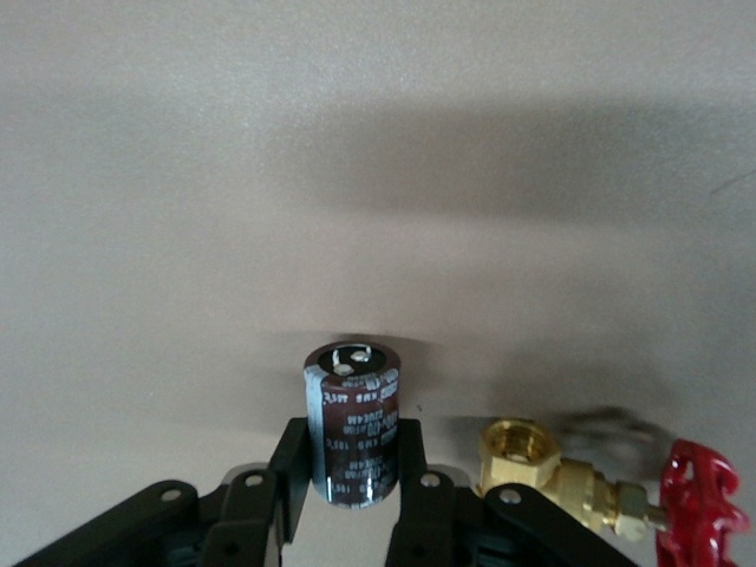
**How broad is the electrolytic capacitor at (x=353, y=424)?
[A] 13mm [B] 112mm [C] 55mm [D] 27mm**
D

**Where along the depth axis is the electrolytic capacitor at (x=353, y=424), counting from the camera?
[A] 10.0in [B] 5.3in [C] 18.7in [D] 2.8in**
B

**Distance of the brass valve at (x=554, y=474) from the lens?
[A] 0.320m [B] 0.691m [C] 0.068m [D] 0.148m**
D

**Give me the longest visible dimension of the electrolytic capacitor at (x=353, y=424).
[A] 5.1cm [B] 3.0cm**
A

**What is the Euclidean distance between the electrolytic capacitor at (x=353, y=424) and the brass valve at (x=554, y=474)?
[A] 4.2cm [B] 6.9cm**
B

